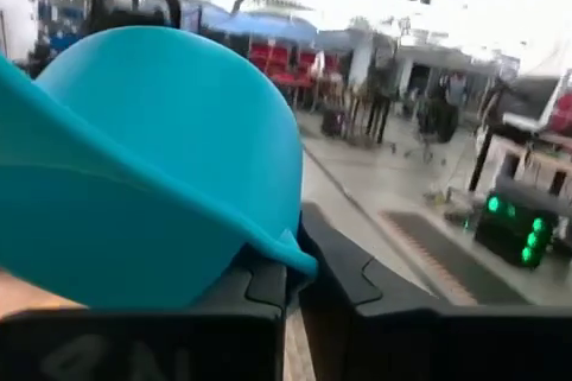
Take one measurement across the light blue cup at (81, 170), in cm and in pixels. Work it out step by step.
Actual span ≈ 7.1 cm
Edges: (48, 289), (121, 28)
Span in pixels = √((121 − 48)² + (289 − 28)²) = 271 px
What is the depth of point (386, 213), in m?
3.52
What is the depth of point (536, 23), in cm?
392.0
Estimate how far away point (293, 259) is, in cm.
7.5
